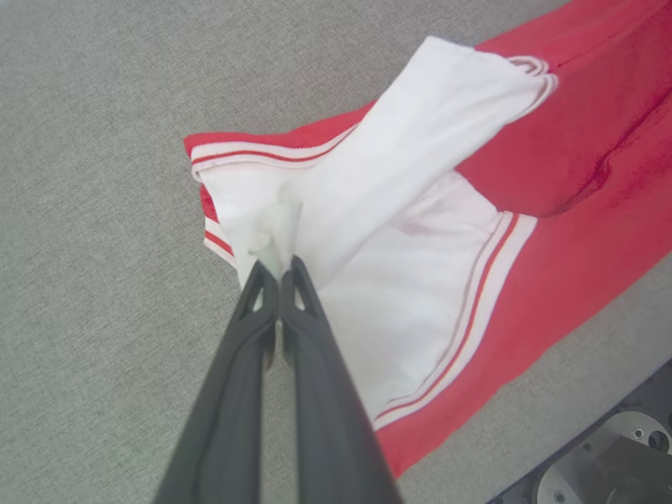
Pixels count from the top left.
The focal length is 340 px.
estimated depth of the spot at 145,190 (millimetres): 199
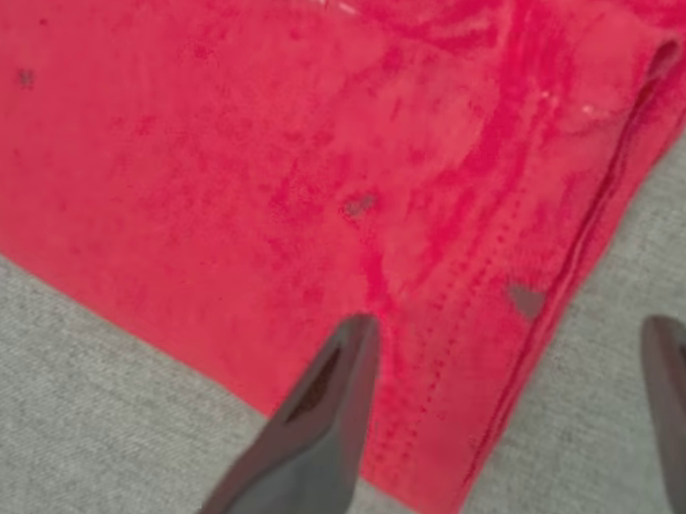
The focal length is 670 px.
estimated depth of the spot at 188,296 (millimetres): 157
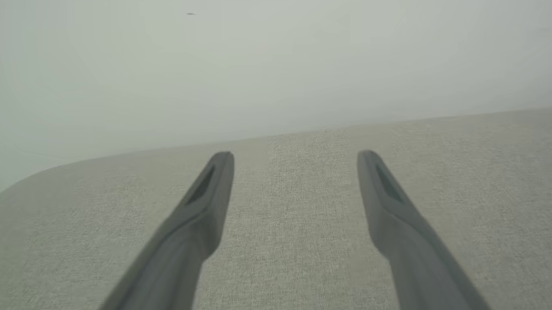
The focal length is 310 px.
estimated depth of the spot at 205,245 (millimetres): 87
